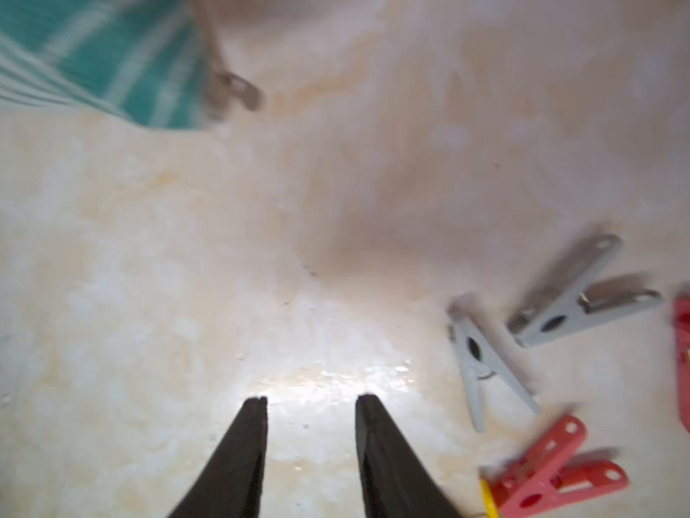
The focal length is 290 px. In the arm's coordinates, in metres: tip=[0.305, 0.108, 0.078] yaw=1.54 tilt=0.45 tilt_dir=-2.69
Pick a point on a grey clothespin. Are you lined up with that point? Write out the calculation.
Grey clothespin: pixel (559, 311)
Going straight down, the gripper lands at: (343, 344)
Offset right in the picture ≈ 0.100 m
Offset up in the picture ≈ 0.023 m
Picture right, in the arm's axes = (cos(yaw), sin(yaw)) = (cos(1.54), sin(1.54)) = (0.031, 1.000)
Picture up, in the arm's axes = (-sin(yaw), cos(yaw)) = (-1.000, 0.031)
Move = offset right × picture right + offset up × picture up = 0.100 × (0.031, 1.000) + 0.023 × (-1.000, 0.031) = (-0.020, 0.101) m
Target = tip + move = (0.305, 0.108) + (-0.020, 0.101) = (0.285, 0.209) m
Distance to move = √((-0.020)² + 0.101²) = 0.103 m
Lined up (within 0.02 m)? 0.103 ≥ 0.02, so no
